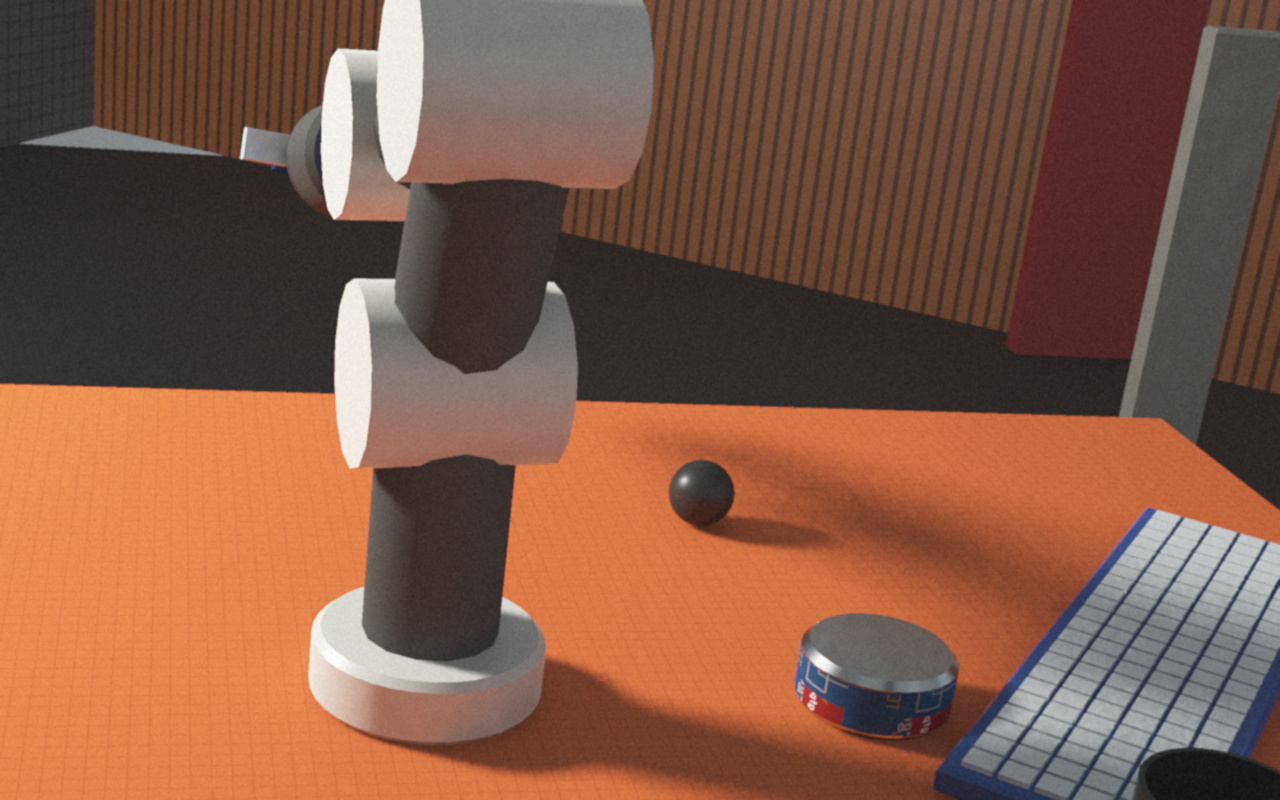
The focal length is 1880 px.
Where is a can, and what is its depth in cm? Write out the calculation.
Position in the image: (876, 676)
Endpoints: (798, 661), (954, 692)
Apparent size = √((954 − 798)² + (692 − 661)²) = 159 px
Actual size ≈ 8.3 cm
Depth = focal length × actual size ÷ apparent size = 1880 × 8.3 ÷ 159 = 98.1 cm
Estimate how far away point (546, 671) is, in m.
1.010
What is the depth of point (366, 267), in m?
4.375
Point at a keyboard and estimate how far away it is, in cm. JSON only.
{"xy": [1135, 670], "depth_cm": 105.5}
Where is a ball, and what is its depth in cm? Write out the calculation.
Position in the image: (701, 492)
Endpoints: (668, 493), (734, 493)
Apparent size = 734 − 668 = 66 px
Actual size ≈ 4.2 cm
Depth = focal length × actual size ÷ apparent size = 1880 × 4.2 ÷ 66 = 119.6 cm
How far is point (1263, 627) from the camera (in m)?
1.129
